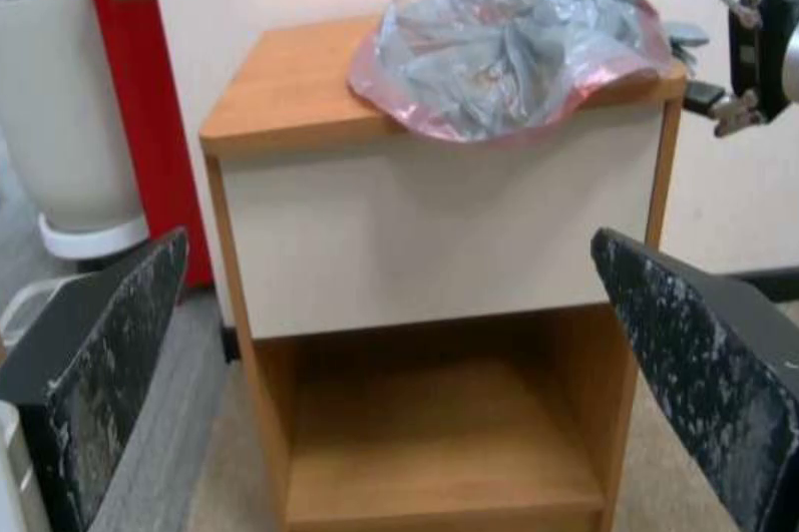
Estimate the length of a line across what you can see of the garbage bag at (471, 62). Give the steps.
True size ≈ 25.9 cm
Opposite edges: (357, 93), (656, 14)
Apparent size = sqrt((656 - 357)^2 + (93 - 14)^2) = 309 px
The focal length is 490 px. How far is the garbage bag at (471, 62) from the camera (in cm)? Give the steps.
Depth = focal length * true size / apparent size = 490 * 25.9 / 309 = 41.1 cm
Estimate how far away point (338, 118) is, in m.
0.380
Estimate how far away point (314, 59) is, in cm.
53.1
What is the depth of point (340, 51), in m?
0.538
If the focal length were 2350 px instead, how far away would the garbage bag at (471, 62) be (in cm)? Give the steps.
Depth = focal length * true size / apparent size = 2350 * 25.9 / 309 = 197.0 cm
